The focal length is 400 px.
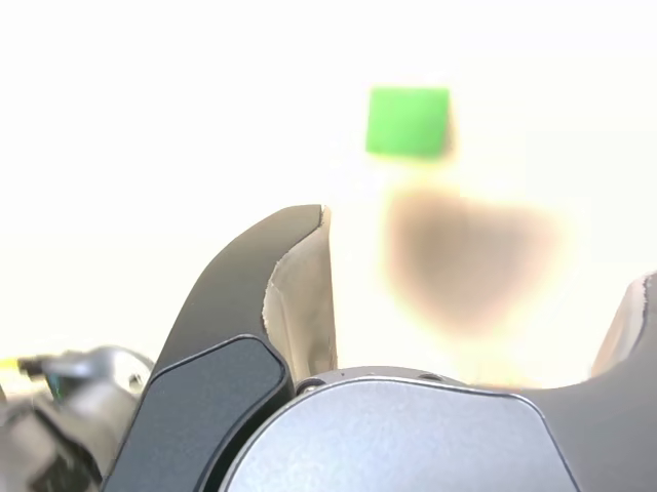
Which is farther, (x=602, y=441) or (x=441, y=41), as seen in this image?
(x=441, y=41)

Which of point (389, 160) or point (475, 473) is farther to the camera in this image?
point (389, 160)

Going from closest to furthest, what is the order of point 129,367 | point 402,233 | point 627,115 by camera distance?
1. point 627,115
2. point 402,233
3. point 129,367

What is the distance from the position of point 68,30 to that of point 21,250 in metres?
0.199

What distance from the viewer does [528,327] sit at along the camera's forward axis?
25.3 cm

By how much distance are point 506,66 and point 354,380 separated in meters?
0.195

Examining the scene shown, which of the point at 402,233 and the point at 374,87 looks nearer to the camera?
the point at 374,87

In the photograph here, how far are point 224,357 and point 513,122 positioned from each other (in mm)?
198

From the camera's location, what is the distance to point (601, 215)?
0.702ft

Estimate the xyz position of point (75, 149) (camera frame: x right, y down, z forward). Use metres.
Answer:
(-0.181, -0.071, 0.288)

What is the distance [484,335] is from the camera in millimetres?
265

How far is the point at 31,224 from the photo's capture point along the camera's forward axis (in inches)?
13.01

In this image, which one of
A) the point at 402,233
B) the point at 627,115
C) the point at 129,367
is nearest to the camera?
the point at 627,115

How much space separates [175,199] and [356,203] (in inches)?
5.13

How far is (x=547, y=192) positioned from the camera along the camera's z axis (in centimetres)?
21.6

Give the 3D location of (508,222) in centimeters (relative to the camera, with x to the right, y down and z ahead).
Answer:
(10.5, -1.4, 22.9)

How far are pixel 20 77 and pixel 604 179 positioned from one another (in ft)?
1.222

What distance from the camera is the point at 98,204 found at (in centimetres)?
30.3

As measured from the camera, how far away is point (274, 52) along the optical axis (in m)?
0.224

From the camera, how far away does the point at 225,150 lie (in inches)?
10.10

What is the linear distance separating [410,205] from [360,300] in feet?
0.253

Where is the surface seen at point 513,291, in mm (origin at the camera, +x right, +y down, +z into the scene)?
(116, 28, 245)

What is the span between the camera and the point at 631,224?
21.2 centimetres
